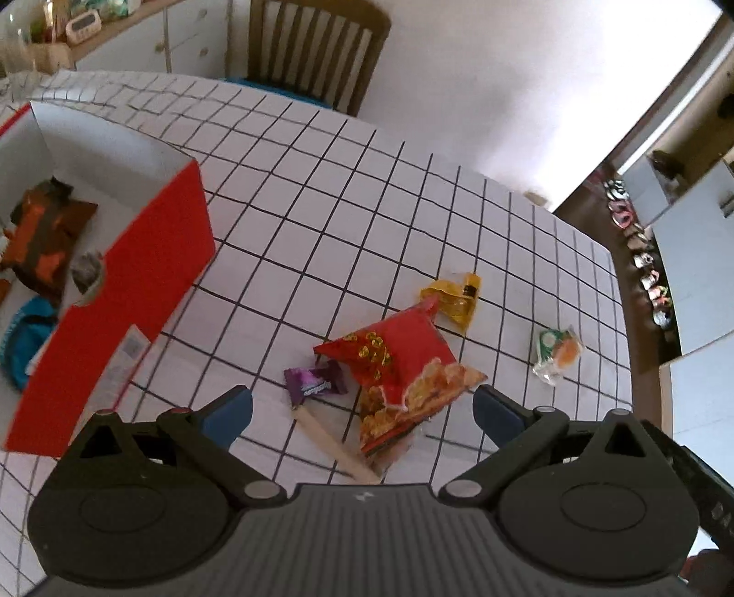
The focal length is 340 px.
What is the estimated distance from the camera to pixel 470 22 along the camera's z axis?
2.057 feet

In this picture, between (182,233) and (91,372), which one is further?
(182,233)

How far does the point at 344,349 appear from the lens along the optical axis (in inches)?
8.87

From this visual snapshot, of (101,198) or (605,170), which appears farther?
(605,170)

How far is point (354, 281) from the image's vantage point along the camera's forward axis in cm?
28.8

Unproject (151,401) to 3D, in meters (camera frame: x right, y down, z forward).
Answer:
(-0.153, 0.069, 0.208)

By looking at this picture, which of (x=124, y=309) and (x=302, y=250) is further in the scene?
(x=302, y=250)

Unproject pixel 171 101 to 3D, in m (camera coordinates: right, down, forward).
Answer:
(-0.244, -0.261, 0.330)

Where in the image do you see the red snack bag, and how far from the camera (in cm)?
(398, 371), 20.4 cm

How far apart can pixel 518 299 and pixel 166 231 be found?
316 mm

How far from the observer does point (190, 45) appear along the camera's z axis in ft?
2.050

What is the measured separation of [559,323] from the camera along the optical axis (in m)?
0.328

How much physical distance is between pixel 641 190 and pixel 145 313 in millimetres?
2806

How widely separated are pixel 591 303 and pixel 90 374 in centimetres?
49.0

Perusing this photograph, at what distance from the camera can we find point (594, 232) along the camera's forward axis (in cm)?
168.6

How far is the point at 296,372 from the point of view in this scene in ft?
0.781

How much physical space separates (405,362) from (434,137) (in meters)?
0.997

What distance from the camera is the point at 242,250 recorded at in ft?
0.900
